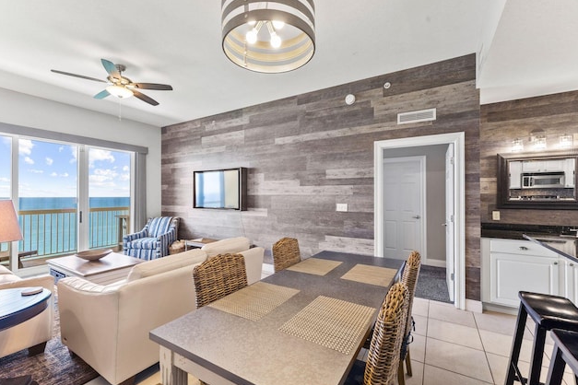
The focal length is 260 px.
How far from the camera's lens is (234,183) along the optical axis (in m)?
4.64

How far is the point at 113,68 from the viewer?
2.76m

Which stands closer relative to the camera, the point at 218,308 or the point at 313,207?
the point at 218,308

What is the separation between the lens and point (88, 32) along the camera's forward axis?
2.56m

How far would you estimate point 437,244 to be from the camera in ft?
15.3

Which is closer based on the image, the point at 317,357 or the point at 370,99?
the point at 317,357

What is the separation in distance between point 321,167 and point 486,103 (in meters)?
2.24

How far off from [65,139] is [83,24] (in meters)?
2.82

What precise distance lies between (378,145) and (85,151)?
5.12m

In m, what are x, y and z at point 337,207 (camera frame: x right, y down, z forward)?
(0.69, 0.21, 3.68)

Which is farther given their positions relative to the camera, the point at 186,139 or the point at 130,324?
the point at 186,139

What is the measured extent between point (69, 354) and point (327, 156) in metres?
3.41

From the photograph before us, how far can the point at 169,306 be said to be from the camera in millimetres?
1926

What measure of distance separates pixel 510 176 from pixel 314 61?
2.80 m

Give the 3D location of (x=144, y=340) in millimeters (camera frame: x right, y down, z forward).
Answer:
(-990, 1013, 1788)

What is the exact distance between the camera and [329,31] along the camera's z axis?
2.52m

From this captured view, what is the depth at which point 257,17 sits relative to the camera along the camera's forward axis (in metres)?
1.26

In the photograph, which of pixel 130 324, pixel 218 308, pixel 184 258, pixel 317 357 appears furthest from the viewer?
pixel 184 258

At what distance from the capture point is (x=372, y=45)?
2.74 metres

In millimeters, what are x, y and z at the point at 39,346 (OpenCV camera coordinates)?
(-2028, 1254, 2125)

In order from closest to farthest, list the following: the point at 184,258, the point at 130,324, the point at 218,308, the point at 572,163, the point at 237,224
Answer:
the point at 218,308 → the point at 130,324 → the point at 184,258 → the point at 572,163 → the point at 237,224

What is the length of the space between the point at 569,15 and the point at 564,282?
2.38m

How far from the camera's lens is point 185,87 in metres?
3.85
